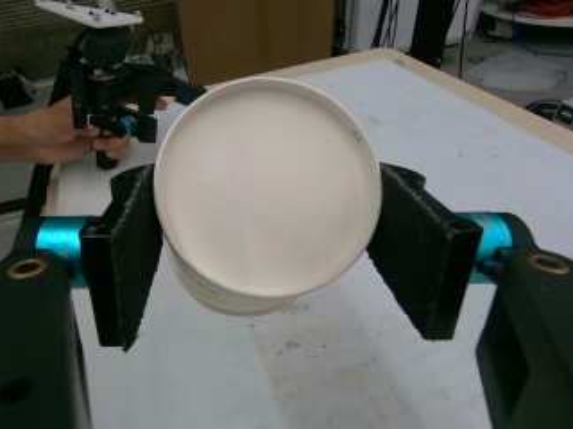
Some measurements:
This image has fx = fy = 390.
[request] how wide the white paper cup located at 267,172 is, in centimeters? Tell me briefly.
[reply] The white paper cup located at 267,172 has a width of 6 centimeters.
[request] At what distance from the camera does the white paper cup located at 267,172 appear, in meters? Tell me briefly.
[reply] The distance from the camera to the white paper cup located at 267,172 is 0.10 meters.
